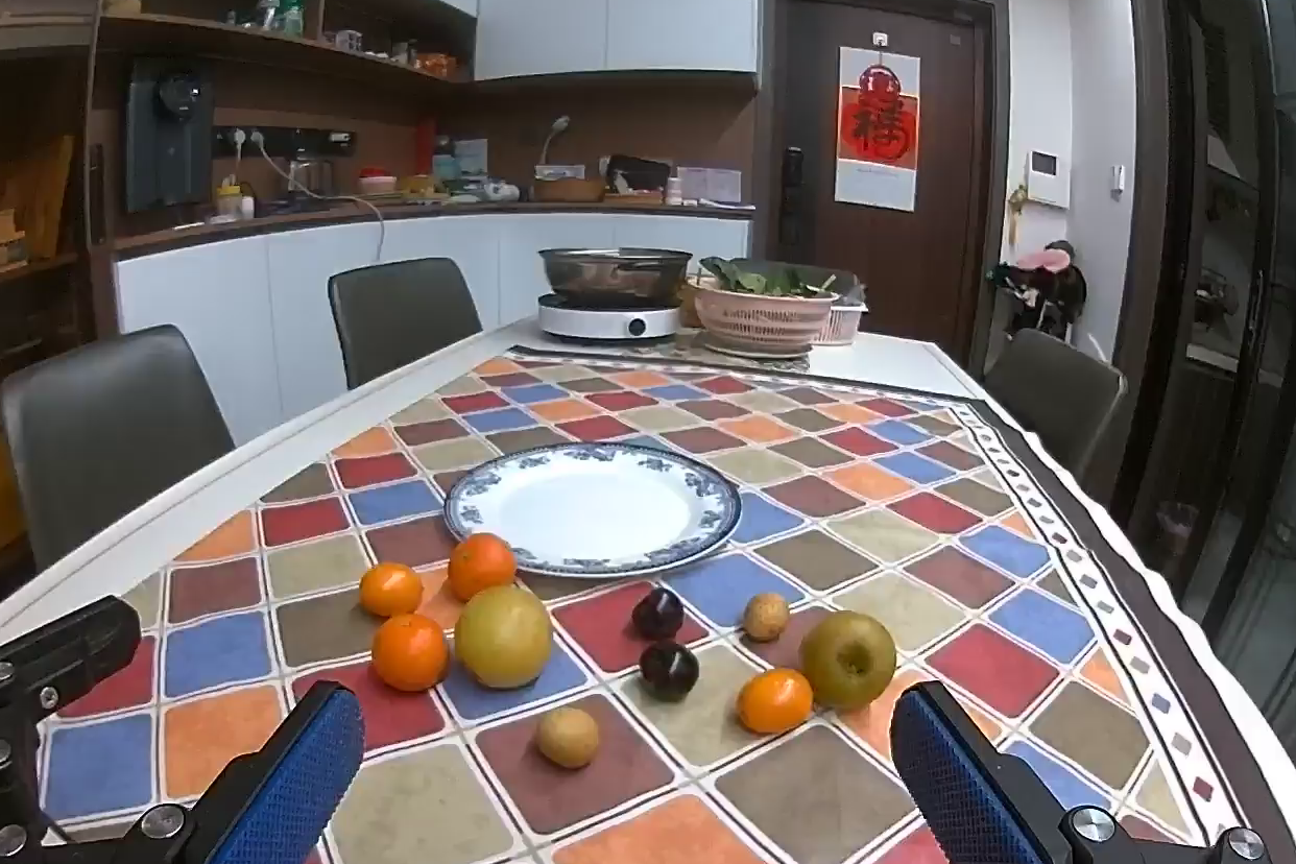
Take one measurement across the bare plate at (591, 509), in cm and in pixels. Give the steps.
Physical span: about 21.6 cm
Edge pixels: (443, 513), (742, 508)
Span in pixels = sqrt((742 - 443)^2 + (513 - 508)^2) = 299 px
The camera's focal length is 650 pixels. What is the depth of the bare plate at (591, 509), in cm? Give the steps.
Distance from the camera = focal length * physical span / span in pixels = 650 * 21.6 / 299 = 47.0 cm
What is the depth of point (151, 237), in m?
0.836
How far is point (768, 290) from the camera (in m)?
1.061
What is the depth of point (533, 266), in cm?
218.5
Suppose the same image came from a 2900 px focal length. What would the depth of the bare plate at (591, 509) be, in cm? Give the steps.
Distance from the camera = focal length * physical span / span in pixels = 2900 * 21.6 / 299 = 209.5 cm
